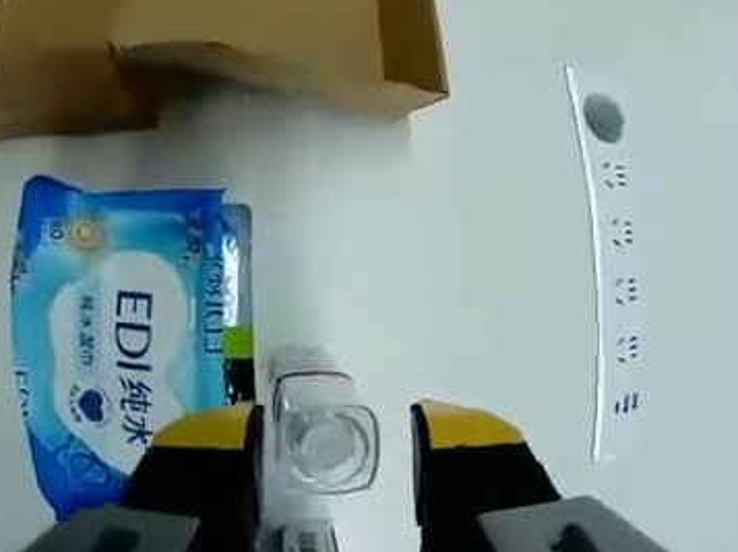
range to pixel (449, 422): 10.1 cm.
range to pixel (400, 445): 23.8 cm.
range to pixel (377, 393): 23.7 cm.
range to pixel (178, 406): 18.0 cm.
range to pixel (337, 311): 23.4 cm.
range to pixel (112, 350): 17.3 cm.
